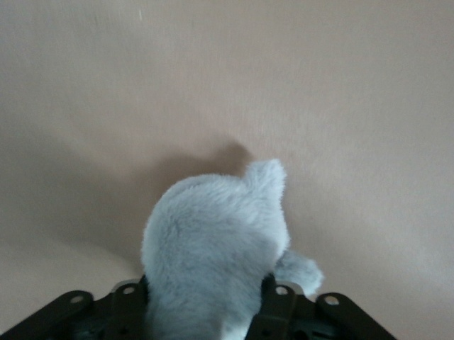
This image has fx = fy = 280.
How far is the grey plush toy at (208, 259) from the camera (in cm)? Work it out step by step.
Real span ≈ 7.2 cm
Edge pixels: (146, 274), (289, 240)
Span in the image = √((289 − 146)² + (274 − 240)²) = 147 px
Depth = focal length × real span ÷ span in the image = 280 × 7.2 ÷ 147 = 13.7 cm
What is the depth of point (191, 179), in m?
0.14
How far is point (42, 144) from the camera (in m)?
0.14
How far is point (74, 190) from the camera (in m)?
0.15
